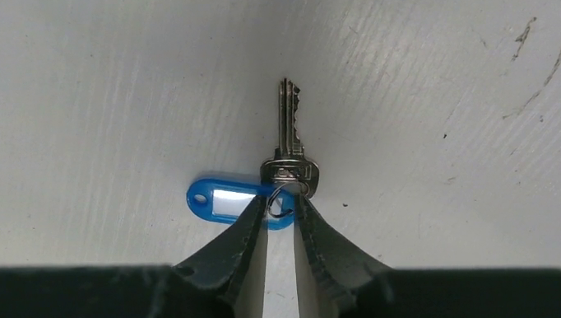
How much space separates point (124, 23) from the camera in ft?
0.412

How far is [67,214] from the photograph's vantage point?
6.46 inches

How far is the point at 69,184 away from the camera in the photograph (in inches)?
6.16

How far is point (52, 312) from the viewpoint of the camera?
0.101 feet

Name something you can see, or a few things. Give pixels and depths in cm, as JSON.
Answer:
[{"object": "counter", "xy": [98, 81], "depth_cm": 13.5}]

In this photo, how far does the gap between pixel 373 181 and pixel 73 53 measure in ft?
0.421

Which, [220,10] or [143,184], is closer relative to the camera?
[220,10]

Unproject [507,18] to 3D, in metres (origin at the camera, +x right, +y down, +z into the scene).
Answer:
(0.079, -0.049, 0.122)

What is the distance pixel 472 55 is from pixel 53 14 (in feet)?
0.496

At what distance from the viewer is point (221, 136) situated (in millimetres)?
145

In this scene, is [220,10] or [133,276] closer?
[133,276]

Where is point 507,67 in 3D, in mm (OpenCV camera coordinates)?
(84, -34, 130)

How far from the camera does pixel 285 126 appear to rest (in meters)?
0.141

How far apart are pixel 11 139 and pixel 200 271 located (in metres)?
0.125

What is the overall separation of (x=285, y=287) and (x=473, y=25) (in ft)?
0.473

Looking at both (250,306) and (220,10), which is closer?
(250,306)

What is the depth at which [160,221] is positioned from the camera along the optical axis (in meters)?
0.165

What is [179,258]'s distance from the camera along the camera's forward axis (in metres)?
0.175
